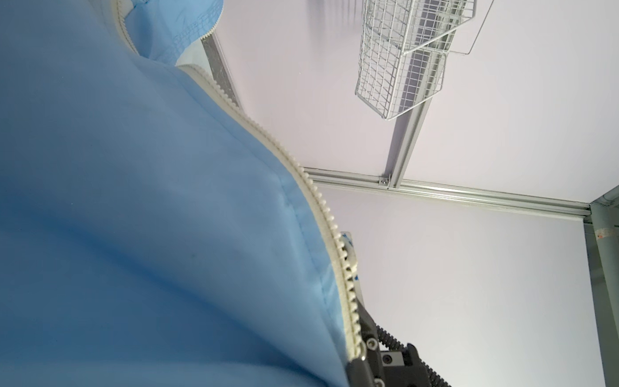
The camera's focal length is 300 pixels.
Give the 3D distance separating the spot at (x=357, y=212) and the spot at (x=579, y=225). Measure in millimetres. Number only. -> 626
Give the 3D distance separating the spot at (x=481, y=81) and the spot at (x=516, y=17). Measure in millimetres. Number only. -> 114
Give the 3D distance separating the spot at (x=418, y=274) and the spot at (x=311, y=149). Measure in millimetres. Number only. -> 430
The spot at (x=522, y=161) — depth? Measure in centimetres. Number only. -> 68.7
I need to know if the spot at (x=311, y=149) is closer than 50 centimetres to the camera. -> no
